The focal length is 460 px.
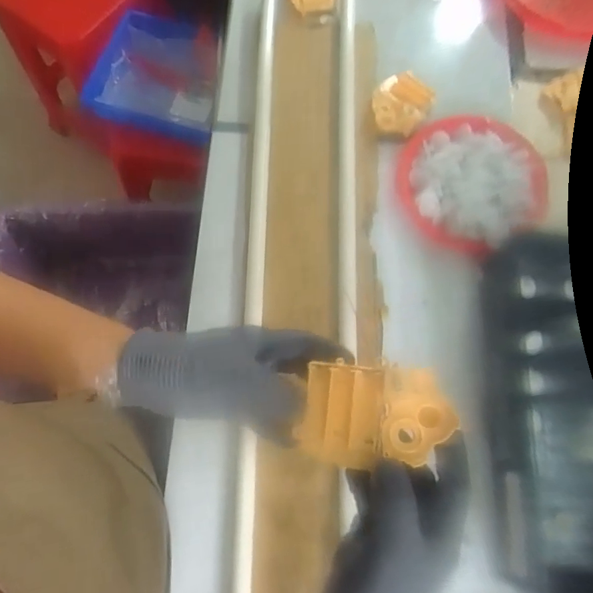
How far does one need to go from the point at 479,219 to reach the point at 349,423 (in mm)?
350

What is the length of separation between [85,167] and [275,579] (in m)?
1.535

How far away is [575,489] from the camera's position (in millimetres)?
485

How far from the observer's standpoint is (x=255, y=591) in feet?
1.543

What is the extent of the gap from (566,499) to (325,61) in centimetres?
60.8

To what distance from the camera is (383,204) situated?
0.564 metres

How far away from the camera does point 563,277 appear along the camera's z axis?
0.543 meters

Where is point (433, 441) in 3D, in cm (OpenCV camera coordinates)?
(8.9, 9.4, 29.8)

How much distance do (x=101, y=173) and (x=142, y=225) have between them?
78.7 cm

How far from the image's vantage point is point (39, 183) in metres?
1.647

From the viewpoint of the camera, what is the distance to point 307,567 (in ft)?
1.504

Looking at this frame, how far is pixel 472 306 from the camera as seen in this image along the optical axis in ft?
1.798

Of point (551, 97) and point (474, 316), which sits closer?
point (474, 316)

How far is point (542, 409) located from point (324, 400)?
32.2cm

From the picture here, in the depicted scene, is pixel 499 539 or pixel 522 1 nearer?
pixel 499 539

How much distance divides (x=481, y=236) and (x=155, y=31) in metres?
0.841

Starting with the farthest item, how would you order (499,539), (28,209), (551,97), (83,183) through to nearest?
(83,183), (28,209), (551,97), (499,539)

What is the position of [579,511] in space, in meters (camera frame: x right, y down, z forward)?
(0.295, 0.224, 0.480)

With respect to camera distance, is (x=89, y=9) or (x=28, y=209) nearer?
(x=28, y=209)

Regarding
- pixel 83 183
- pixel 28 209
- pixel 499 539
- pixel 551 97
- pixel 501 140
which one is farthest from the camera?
pixel 83 183

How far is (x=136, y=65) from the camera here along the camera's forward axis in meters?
1.020

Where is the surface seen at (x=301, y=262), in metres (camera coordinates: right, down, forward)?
(0.006, -0.043, 0.573)

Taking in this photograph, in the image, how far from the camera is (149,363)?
305 millimetres
